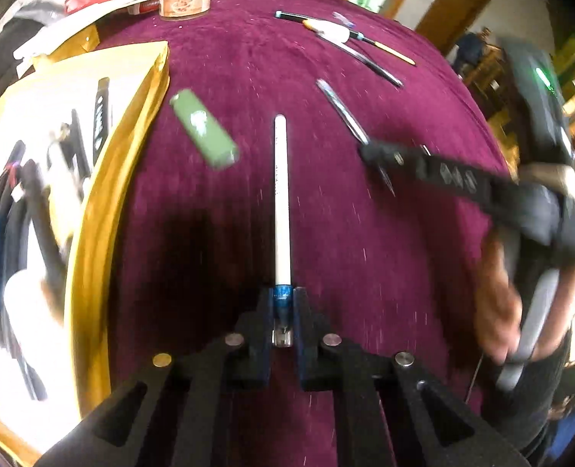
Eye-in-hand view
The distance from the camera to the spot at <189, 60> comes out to 176 mm.
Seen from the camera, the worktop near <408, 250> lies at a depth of 163 mm.
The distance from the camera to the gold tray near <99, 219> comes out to 84 mm.
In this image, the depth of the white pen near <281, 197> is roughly 140 mm.
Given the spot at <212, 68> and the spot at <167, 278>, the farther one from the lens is the spot at <212, 68>.
